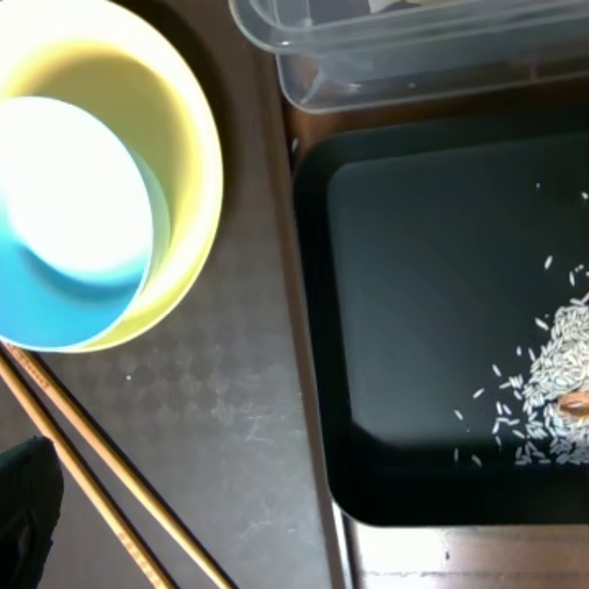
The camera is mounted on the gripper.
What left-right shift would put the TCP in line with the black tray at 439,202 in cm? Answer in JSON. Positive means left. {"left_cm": -6.0}
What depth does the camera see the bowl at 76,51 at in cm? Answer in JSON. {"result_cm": 28.3}
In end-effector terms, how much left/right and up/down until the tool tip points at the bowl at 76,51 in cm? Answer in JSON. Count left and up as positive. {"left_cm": 13.0, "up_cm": 7.1}
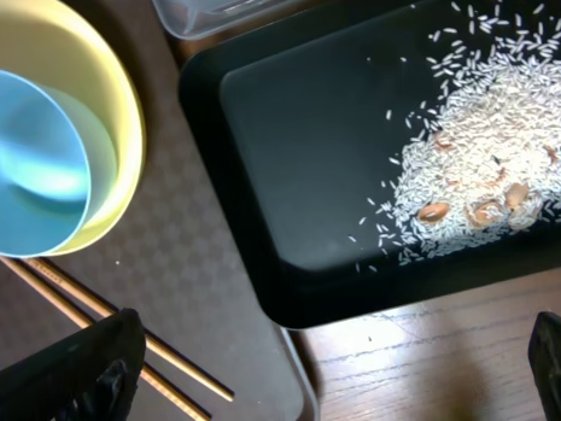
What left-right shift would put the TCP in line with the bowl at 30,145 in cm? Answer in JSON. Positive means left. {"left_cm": 22.4}
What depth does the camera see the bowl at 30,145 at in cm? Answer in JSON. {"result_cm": 28.7}
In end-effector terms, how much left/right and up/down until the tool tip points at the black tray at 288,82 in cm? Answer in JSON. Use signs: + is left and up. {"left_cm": 3.0, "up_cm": 3.5}
